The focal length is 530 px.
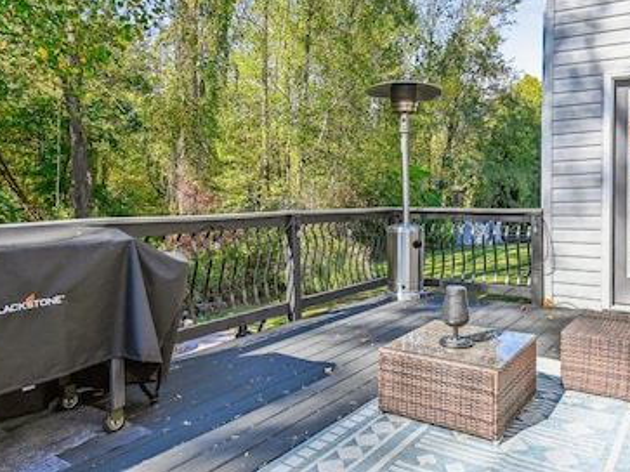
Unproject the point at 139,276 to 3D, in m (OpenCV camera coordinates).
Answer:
(-0.77, 0.17, 2.57)

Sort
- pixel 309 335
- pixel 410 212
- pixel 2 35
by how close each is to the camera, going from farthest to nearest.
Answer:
pixel 2 35
pixel 410 212
pixel 309 335

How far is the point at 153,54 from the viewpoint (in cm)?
866

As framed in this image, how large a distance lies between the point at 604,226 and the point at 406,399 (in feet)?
9.24

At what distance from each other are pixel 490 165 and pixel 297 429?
11.2 metres

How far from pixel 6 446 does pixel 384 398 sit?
1.69 metres

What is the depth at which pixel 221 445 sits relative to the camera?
8.44 feet

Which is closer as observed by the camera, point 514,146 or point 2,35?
point 2,35

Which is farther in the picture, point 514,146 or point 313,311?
point 514,146

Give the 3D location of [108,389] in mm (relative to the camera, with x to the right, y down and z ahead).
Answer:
(-1017, 762, 2952)

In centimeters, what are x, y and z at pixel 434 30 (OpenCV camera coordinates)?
(304, -521, 1279)

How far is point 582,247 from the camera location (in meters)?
4.49

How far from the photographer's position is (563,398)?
2.75m

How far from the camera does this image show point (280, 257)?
17.9 feet

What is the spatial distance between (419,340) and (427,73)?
10865mm

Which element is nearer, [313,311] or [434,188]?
[313,311]

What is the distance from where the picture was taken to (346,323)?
4.53 meters

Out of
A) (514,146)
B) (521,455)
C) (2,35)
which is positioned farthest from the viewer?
(514,146)

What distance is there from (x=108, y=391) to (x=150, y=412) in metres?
0.23

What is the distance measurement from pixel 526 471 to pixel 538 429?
0.38 metres

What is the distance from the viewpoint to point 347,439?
2505 mm

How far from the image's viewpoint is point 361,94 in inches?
346

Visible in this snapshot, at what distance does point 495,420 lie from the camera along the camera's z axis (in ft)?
7.62
